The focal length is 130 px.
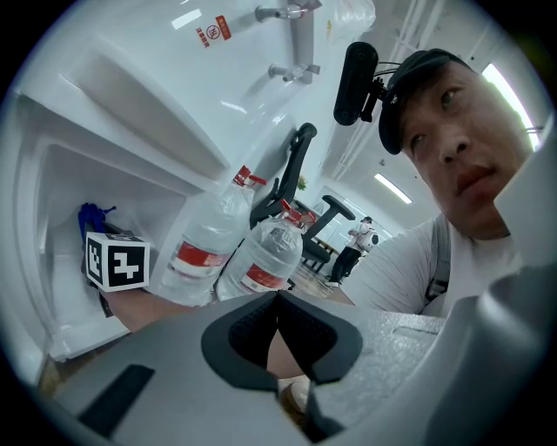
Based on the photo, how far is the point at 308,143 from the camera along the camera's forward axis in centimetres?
72.0

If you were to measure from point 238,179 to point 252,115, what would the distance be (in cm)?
22.4

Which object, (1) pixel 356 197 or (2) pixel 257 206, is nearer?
(2) pixel 257 206

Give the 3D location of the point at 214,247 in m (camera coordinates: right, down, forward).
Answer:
(-0.178, 0.072, 0.342)

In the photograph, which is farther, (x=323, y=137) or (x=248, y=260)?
(x=323, y=137)

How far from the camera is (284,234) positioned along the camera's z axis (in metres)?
0.490

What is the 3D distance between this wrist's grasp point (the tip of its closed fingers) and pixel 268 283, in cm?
41.1

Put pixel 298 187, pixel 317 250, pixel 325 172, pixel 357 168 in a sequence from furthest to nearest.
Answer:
1. pixel 325 172
2. pixel 357 168
3. pixel 298 187
4. pixel 317 250

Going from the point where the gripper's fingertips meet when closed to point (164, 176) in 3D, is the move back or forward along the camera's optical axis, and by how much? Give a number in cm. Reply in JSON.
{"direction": "forward", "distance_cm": 3.6}

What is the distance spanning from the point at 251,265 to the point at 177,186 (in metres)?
0.369

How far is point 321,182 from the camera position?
4.026 metres

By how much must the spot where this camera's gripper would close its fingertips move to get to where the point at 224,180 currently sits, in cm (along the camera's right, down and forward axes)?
(-10.6, -12.8, 11.3)

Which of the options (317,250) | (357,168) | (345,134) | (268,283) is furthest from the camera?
(357,168)

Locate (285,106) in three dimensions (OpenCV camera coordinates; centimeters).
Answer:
(1.7, -25.4, 23.4)

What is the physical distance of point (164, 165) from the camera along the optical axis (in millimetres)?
112

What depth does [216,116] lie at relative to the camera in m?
0.151

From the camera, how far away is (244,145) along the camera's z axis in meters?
0.221

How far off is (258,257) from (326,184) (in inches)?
161.42

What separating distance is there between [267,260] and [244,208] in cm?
21.0

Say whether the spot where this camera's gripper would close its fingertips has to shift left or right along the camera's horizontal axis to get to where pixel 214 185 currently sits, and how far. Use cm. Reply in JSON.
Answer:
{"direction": "left", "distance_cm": 11.6}

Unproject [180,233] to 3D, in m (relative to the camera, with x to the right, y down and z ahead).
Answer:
(-0.208, 0.025, 0.242)

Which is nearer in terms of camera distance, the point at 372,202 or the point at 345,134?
the point at 345,134

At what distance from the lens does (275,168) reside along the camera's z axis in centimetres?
102.2

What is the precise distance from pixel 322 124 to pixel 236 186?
5.304 ft

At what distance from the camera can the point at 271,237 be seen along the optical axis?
1.558 feet

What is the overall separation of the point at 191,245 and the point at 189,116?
0.309 meters

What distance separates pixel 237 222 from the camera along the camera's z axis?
372 mm
